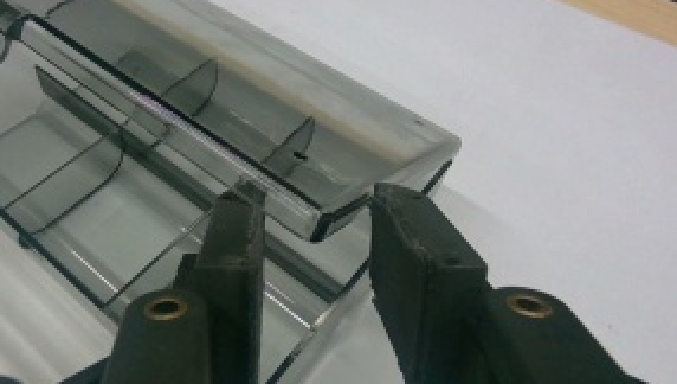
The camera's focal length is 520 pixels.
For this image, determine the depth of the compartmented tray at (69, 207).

8.3 inches

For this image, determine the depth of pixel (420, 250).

3.1 inches

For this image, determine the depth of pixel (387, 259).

3.5 inches

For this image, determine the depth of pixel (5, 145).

8.8 inches

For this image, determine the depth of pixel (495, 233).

9.2 inches

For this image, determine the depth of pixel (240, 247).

3.1 inches

